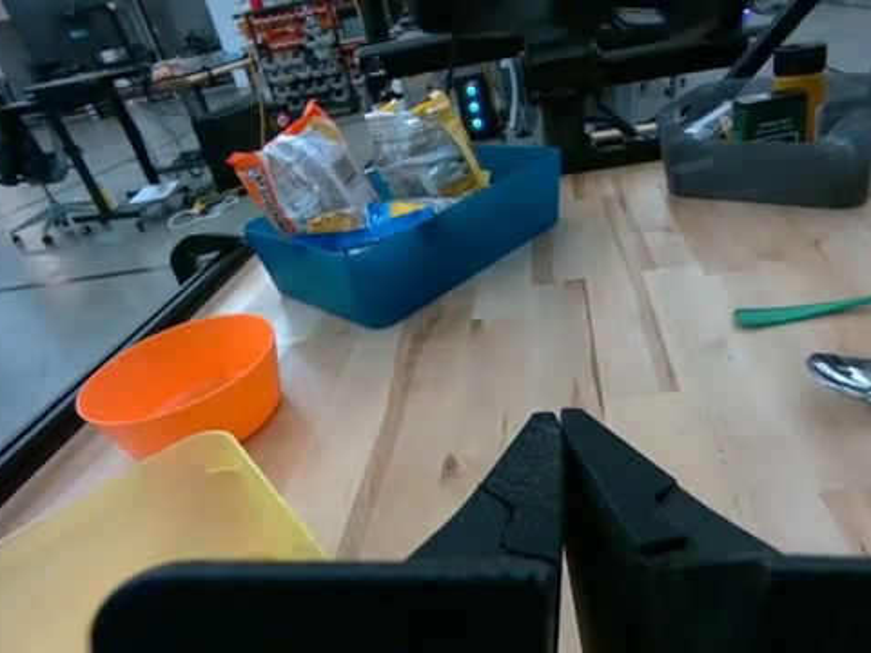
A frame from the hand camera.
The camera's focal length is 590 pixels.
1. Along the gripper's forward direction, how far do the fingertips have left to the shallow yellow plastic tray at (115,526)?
10.3 cm from the fingertips.
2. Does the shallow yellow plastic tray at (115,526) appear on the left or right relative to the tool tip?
Left, judging by the image.
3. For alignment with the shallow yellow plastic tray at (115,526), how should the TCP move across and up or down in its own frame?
Move the gripper 17.1 cm left and 10.3 cm down.
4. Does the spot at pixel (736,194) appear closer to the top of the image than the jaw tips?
Yes.
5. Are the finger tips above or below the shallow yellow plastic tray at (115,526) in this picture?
In the picture, the finger tips are above the shallow yellow plastic tray at (115,526).
